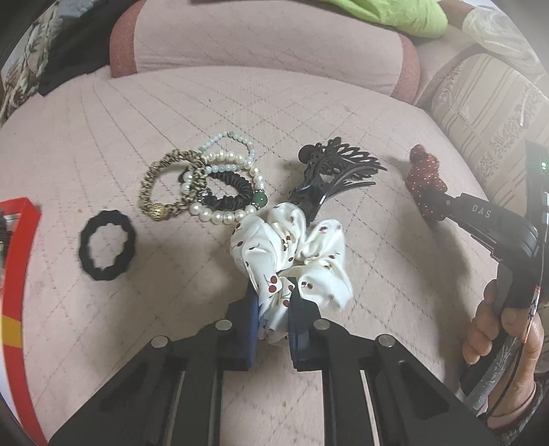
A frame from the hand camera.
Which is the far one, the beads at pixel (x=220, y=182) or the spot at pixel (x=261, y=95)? The spot at pixel (x=261, y=95).
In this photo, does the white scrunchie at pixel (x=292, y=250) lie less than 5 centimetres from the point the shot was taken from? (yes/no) No.
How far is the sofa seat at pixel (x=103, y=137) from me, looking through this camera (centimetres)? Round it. 17 centimetres.
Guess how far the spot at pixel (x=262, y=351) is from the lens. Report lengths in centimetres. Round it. 12 centimetres.
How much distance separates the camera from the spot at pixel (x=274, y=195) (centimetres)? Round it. 17 centimetres.
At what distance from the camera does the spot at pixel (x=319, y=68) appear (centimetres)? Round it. 36 centimetres.
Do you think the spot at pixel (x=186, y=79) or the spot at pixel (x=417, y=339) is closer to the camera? The spot at pixel (x=417, y=339).
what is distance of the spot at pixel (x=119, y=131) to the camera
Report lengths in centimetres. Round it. 18 centimetres.
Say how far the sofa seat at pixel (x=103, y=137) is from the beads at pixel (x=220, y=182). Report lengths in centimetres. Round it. 17 centimetres.
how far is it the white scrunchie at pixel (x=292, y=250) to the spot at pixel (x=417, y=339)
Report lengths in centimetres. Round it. 14 centimetres.
